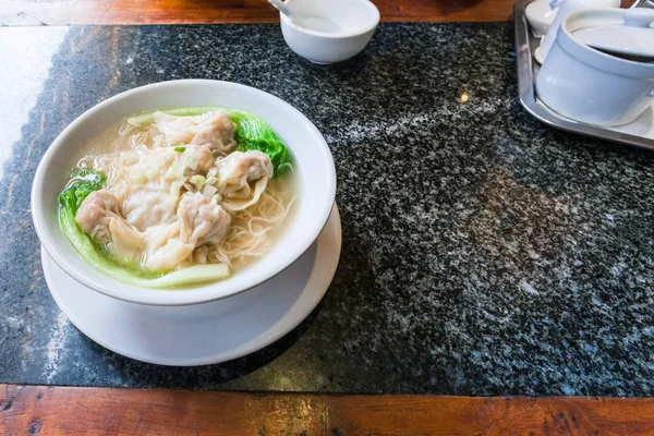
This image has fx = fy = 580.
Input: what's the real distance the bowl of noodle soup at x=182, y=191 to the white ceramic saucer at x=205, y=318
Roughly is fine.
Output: 8 centimetres
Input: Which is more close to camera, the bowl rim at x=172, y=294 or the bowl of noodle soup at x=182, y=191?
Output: the bowl rim
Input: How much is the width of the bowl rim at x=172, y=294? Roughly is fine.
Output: 16 centimetres
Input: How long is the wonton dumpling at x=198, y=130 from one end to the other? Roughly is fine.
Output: 5 centimetres
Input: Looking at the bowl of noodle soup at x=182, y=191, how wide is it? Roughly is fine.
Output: 20 centimetres
